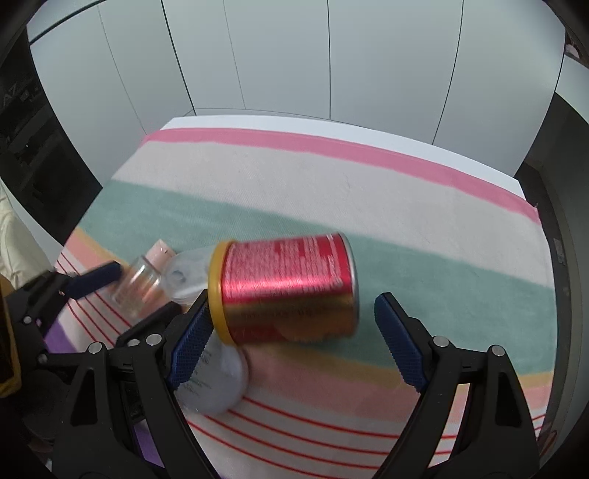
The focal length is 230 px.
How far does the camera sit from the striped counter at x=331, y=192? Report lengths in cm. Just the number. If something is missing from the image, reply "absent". 18.4
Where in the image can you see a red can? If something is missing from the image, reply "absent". x=287, y=291
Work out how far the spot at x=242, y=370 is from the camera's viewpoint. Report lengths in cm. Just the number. 10.4
